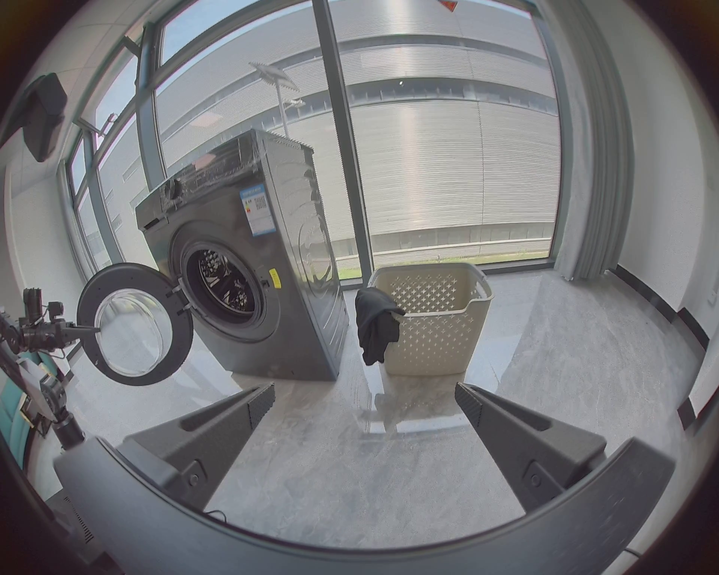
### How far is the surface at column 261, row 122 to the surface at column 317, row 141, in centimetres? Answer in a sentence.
The straight-line distance between the surface at column 261, row 122 and the surface at column 317, row 141 is 39.0 centimetres.

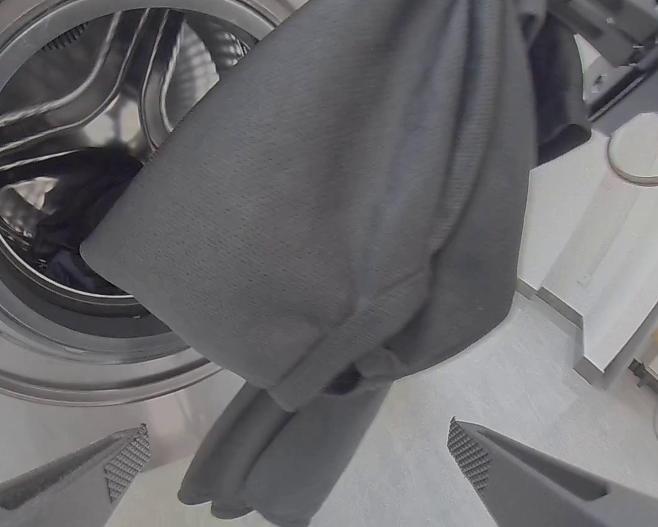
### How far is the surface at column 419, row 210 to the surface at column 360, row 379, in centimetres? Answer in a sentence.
The straight-line distance between the surface at column 419, row 210 and the surface at column 360, row 379 is 7.3 centimetres.

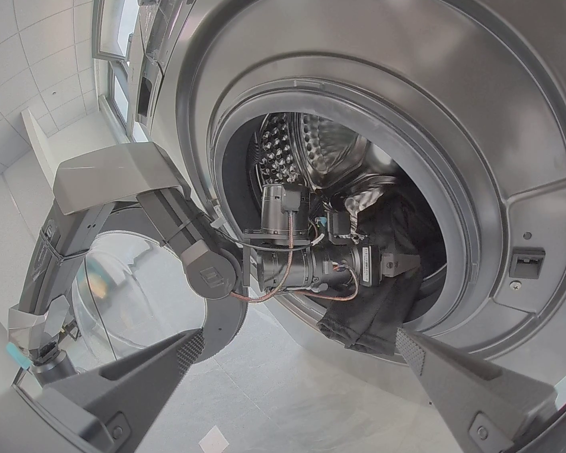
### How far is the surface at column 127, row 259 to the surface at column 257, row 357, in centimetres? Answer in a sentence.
The straight-line distance between the surface at column 127, row 259 and the surface at column 257, row 357 is 55.4 centimetres.

